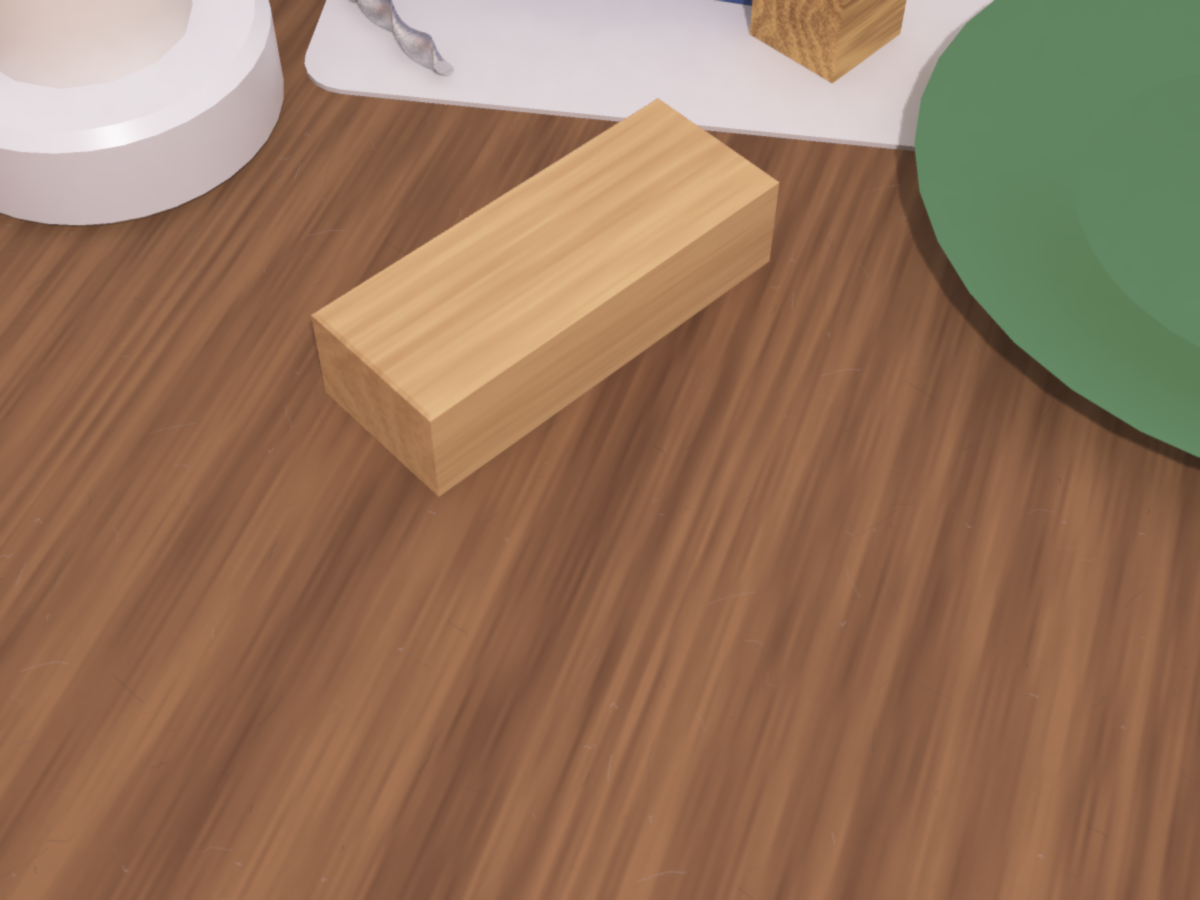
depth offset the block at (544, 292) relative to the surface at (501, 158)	-77 mm
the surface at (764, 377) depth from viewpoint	445 mm
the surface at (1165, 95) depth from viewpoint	508 mm
